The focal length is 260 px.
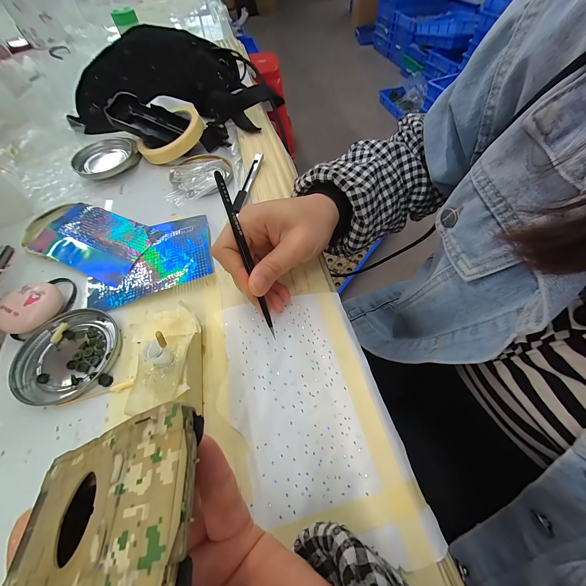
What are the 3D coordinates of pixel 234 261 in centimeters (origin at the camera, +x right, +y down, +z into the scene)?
(-4.4, -2.4, 19.7)

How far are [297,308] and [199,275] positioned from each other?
0.321ft

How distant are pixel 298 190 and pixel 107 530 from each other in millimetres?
270

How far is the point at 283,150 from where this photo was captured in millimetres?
380

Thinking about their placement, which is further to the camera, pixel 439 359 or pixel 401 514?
pixel 439 359

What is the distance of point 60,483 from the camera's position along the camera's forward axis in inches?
4.14

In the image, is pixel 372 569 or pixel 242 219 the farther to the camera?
pixel 242 219

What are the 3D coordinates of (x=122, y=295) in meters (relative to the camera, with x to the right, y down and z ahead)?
(-0.162, 0.003, 0.249)

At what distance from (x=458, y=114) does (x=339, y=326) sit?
0.678ft

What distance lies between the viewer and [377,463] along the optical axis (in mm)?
169

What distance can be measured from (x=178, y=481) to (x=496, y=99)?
0.299 m

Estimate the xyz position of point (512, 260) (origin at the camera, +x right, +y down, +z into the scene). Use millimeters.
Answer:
(157, -24, 187)

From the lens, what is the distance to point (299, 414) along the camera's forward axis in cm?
18.8

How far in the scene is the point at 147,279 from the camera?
254 millimetres

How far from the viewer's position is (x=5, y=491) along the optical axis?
6.71 inches

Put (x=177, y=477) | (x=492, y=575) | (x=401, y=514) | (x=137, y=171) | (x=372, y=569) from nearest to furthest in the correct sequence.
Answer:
(x=177, y=477) < (x=372, y=569) < (x=401, y=514) < (x=492, y=575) < (x=137, y=171)

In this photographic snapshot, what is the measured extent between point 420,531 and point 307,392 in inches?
3.94

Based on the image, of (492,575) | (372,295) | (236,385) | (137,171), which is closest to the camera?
(236,385)

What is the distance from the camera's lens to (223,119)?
414 mm

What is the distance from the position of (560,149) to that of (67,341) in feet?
1.253

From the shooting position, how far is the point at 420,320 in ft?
0.958

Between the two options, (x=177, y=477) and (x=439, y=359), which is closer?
(x=177, y=477)

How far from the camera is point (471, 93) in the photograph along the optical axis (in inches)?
8.35
